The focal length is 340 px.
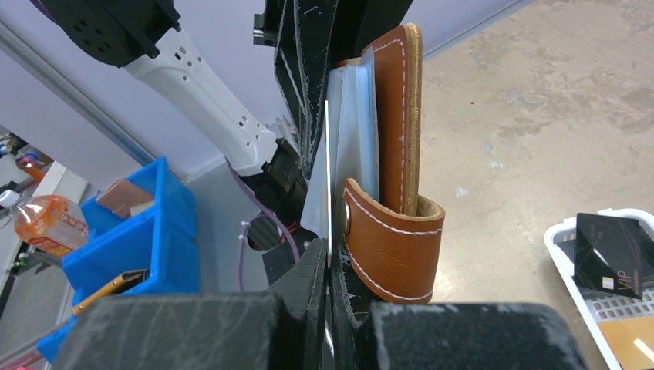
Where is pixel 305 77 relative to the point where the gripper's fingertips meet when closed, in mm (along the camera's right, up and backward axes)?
(-13, 84, -25)

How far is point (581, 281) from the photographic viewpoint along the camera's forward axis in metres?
0.338

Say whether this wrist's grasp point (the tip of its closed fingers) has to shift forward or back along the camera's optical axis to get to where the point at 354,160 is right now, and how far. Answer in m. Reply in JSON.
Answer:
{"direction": "back", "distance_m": 0.034}

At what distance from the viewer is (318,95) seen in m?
0.179

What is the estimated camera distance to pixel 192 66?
0.376 metres

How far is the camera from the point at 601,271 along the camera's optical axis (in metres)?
0.336

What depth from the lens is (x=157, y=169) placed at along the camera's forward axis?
2.108 ft

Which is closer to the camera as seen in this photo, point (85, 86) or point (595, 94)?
point (595, 94)

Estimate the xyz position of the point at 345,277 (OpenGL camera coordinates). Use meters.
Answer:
(0.003, -0.026, -0.098)

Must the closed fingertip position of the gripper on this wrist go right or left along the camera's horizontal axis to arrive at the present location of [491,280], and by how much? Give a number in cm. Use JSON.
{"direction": "right", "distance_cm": 19.5}

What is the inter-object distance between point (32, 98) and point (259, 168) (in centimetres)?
53.7

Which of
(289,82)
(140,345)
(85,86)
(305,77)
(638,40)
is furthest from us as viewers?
(85,86)

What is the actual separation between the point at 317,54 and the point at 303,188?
1.290 ft

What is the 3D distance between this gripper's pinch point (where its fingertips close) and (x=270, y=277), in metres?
0.408

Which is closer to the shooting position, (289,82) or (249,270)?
(289,82)

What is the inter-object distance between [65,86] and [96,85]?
0.046 m

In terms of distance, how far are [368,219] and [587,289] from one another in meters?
0.357

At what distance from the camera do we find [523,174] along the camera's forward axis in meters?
0.473

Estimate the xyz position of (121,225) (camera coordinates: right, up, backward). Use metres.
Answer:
(-0.365, -0.062, -0.572)

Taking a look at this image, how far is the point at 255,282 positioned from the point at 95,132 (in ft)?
1.630

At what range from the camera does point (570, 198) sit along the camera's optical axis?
1.404ft

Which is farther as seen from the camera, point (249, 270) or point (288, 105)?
point (249, 270)

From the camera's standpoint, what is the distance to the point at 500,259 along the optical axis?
41.7 cm

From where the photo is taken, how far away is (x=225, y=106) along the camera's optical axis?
414mm

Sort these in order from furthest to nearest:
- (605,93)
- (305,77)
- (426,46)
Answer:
(426,46)
(605,93)
(305,77)

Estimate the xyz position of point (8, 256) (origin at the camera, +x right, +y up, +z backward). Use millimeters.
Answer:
(-2385, -489, -2429)

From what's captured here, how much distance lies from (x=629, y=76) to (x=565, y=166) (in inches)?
7.76
